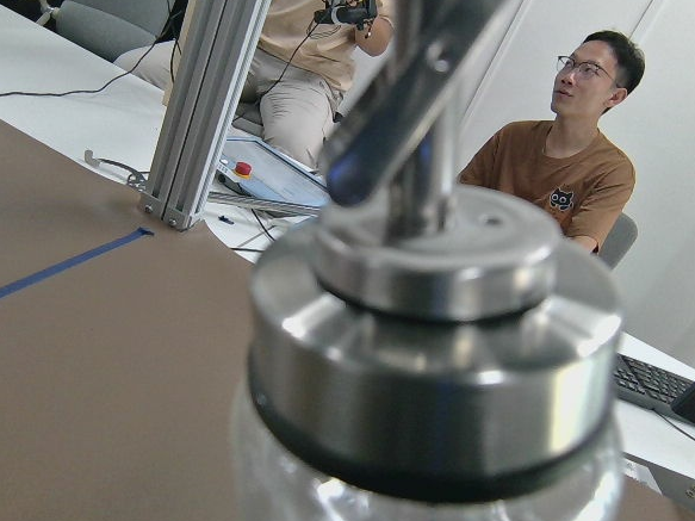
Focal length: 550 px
Q: If you measured straight from the spot at pixel (391, 290) to the spot at pixel (451, 396) with a ruler, what would you get? Use inches. Answer in JSON.
A: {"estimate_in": 1.3}
Q: Would the spot at pixel (391, 290) be more than 4 inches from the camera in this shot? Answer in JSON.
A: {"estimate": true}
Q: Out of the spot at pixel (20, 435) and the spot at pixel (538, 150), which one is the farther away? Answer in JSON.
A: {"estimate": "spot at pixel (538, 150)"}
Q: Estimate how far from the lens the spot at pixel (545, 44) is. Use inches. Answer in JSON.
A: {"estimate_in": 83.3}
Q: For the spot at pixel (200, 56) and the spot at pixel (451, 396), whose distance to the camera is larger? Answer in JSON.
A: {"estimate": "spot at pixel (200, 56)"}
